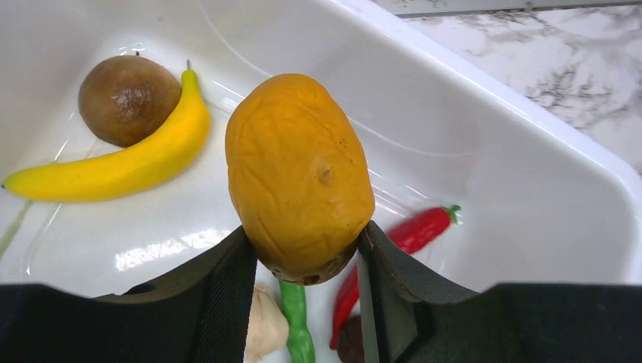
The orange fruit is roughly 51mm across.
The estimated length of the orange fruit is 74mm.
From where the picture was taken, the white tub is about 205mm away.
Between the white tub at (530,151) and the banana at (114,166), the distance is 288mm.
